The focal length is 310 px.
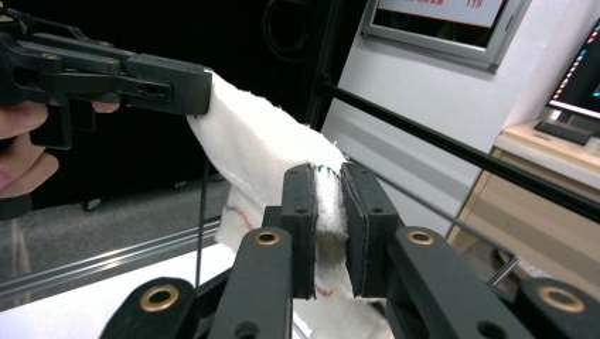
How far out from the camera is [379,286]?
81 mm

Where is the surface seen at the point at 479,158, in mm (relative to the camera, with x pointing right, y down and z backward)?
(526, -31, -897)

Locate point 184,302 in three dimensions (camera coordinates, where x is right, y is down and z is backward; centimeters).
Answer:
(-1.9, 2.3, -5.2)

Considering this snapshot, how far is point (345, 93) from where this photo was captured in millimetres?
1252

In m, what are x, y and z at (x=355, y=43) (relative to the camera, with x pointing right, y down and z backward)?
(0.278, -0.622, -1.507)

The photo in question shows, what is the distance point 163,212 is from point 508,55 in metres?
1.585

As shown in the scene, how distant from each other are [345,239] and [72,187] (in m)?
1.555

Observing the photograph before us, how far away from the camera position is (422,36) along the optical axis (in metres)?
1.235

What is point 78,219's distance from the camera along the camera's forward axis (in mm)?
1352

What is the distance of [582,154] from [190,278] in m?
1.243

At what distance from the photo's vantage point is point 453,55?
117.1 centimetres

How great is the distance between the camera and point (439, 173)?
1.312 metres

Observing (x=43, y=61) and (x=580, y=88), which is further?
(x=580, y=88)

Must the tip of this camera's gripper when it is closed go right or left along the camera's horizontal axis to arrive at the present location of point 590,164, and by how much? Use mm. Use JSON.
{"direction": "right", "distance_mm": 899}

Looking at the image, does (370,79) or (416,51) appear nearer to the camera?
(416,51)

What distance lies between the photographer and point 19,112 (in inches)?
5.33

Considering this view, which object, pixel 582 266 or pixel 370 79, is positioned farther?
pixel 370 79

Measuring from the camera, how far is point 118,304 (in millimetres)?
385

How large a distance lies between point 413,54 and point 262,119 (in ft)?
4.379

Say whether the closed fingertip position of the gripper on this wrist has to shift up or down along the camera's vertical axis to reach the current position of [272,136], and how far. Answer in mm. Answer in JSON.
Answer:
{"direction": "up", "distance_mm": 21}

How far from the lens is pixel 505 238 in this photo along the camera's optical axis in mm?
1188

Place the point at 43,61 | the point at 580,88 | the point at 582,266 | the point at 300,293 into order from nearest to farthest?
1. the point at 300,293
2. the point at 43,61
3. the point at 582,266
4. the point at 580,88

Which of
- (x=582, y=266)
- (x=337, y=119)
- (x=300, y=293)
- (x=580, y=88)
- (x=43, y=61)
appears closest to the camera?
(x=300, y=293)

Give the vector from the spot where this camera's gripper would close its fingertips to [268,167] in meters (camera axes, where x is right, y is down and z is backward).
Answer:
(-0.022, -0.007, -0.018)

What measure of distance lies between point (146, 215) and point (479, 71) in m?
1.551

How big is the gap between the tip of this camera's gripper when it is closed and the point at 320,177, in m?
0.006

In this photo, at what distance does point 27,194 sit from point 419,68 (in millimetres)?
1362
